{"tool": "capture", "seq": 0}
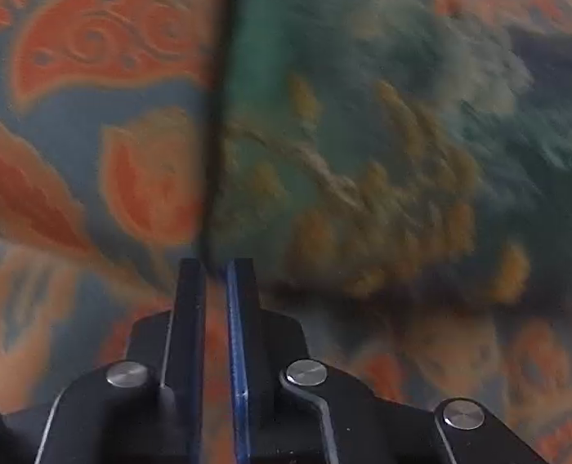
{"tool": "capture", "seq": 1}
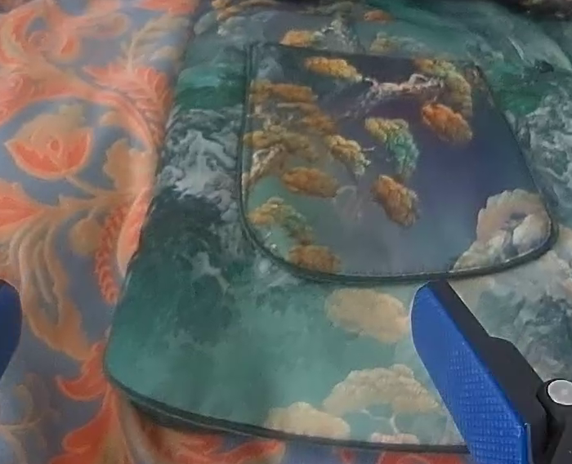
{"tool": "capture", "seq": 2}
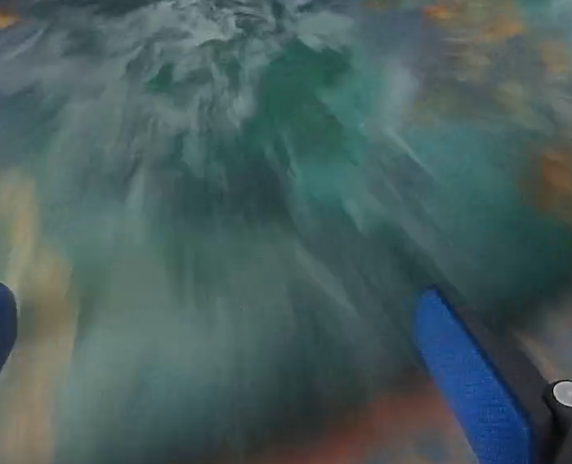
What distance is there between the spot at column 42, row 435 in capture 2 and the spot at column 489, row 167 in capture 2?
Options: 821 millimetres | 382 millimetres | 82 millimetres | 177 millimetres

177 millimetres

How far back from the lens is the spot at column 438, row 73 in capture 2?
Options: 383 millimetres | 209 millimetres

209 millimetres

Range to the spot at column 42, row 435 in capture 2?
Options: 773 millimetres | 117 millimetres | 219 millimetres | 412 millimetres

117 millimetres

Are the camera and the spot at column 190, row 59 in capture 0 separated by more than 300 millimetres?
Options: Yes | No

No

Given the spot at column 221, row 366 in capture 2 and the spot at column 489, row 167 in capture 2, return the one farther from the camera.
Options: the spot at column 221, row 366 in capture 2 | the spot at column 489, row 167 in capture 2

the spot at column 489, row 167 in capture 2

